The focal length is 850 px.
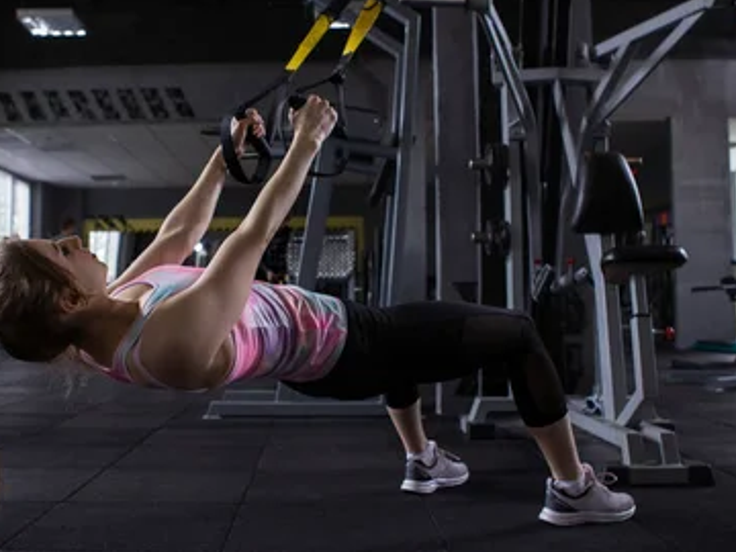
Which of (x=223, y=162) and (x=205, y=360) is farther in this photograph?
(x=223, y=162)

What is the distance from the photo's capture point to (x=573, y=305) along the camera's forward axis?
4405mm

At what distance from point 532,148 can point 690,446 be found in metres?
1.27

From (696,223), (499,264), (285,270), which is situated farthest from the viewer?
(696,223)

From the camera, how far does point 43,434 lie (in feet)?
11.5

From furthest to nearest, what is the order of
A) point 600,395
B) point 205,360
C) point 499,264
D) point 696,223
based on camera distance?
point 696,223
point 499,264
point 600,395
point 205,360

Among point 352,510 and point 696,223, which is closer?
point 352,510

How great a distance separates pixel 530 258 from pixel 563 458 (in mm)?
1419

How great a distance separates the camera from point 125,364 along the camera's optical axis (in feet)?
4.69

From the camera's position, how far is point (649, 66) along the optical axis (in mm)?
2823

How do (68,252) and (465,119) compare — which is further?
(465,119)

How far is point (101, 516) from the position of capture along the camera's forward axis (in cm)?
210

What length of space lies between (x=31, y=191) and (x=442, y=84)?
11.3 meters

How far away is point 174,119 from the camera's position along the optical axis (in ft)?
31.1

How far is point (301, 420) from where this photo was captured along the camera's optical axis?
386 cm

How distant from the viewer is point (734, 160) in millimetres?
13257

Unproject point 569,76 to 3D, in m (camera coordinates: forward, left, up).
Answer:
(3.28, -0.75, 0.75)

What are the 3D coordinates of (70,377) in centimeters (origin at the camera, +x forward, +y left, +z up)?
(168, 61, -21)

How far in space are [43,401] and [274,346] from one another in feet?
11.6

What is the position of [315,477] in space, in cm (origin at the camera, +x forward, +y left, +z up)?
(262, 16, -62)

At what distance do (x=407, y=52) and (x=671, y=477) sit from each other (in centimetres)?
218

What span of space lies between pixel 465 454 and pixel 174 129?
26.6ft

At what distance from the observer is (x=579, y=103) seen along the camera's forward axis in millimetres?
4007
